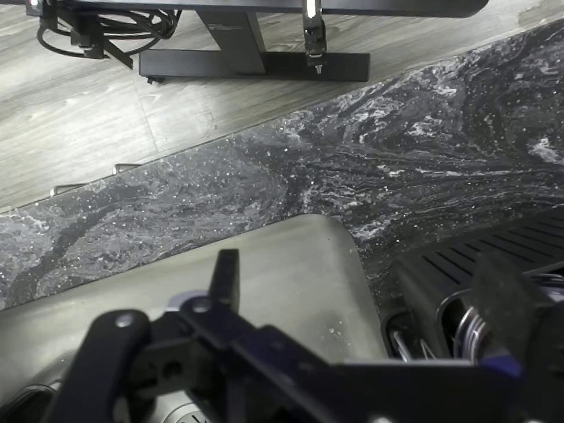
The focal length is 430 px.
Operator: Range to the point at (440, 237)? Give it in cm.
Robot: Depth: 37.8cm.
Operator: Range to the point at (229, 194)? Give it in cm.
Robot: Depth: 38.4cm.
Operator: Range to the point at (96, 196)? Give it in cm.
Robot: Depth: 38.9cm.
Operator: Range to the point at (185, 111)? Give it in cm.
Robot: Depth: 128.5cm.
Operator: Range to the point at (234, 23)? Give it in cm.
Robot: Depth: 81.5cm.
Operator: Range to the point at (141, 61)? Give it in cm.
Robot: Depth: 118.8cm.
